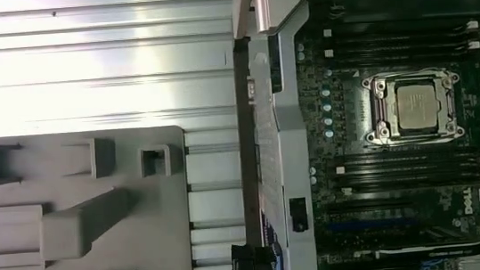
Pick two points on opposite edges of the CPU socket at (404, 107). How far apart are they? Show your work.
Actual size: about 8.6 cm
Edges: (372, 111), (454, 103)
Size in the image = sqrt((454 - 372)^2 + (111 - 103)^2) = 82 px
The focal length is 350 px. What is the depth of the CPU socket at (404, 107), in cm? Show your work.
Distance from the camera = focal length * actual size / size in the image = 350 * 8.6 / 82 = 36.7 cm
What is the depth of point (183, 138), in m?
0.369
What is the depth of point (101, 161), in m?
0.337
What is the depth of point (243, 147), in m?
0.355
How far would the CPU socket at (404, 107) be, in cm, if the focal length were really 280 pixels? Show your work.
Distance from the camera = focal length * actual size / size in the image = 280 * 8.6 / 82 = 29.4 cm
